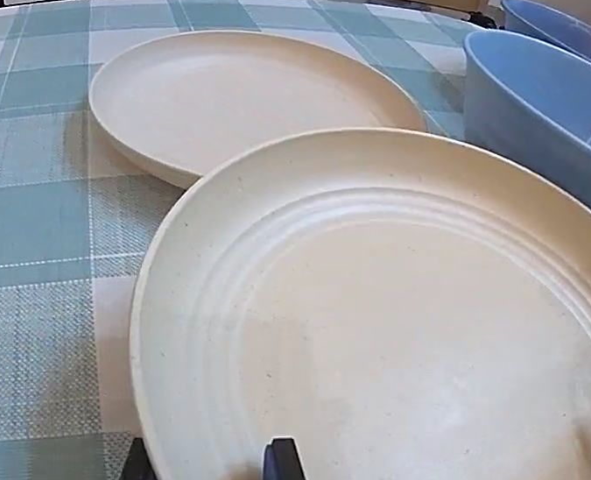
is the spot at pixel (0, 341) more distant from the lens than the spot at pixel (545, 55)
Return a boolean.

False

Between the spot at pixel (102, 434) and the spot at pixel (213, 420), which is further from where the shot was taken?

The spot at pixel (102, 434) is further away.

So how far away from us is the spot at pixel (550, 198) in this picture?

I'd estimate 0.209 meters.

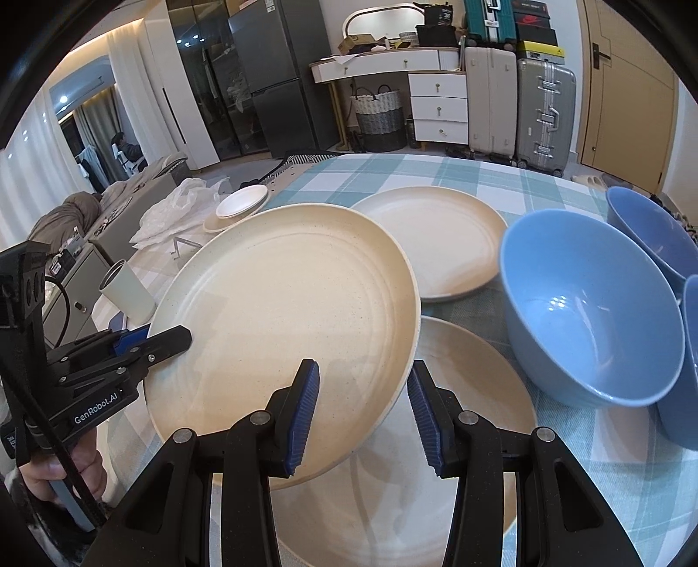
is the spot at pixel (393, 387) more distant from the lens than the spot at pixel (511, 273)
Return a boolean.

False

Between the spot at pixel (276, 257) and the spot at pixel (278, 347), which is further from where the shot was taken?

The spot at pixel (276, 257) is further away.

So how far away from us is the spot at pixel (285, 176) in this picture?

I'd estimate 1.598 meters.

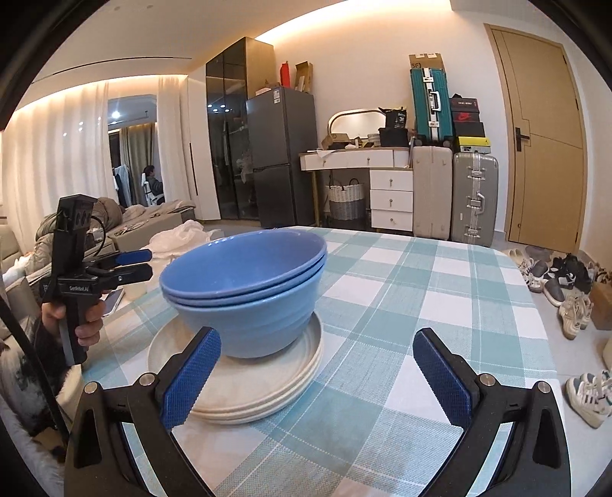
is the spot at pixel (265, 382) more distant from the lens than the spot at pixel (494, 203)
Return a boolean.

False

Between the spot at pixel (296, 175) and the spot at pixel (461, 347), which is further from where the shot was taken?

The spot at pixel (296, 175) is further away.

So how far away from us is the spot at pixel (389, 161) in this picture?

I'd estimate 1.581 meters.

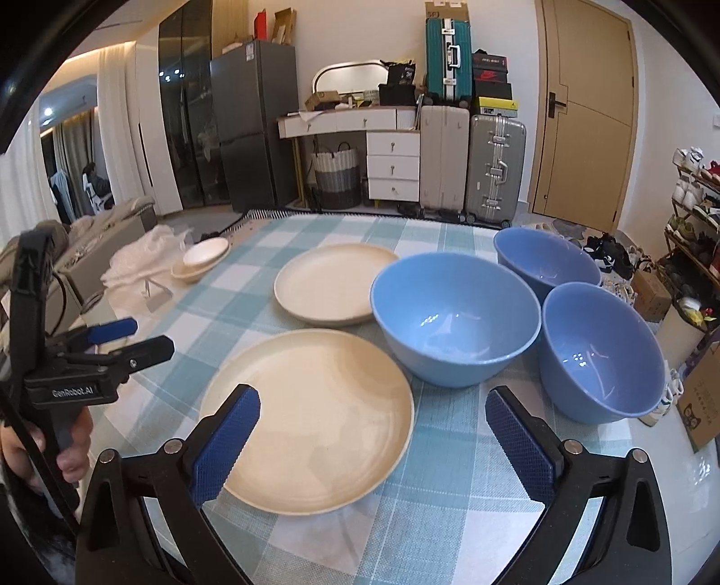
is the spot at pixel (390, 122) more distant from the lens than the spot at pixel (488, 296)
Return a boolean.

True

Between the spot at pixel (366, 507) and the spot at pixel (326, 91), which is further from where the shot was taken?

The spot at pixel (326, 91) is further away.

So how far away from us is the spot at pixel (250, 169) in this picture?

I'd estimate 1.777 meters.

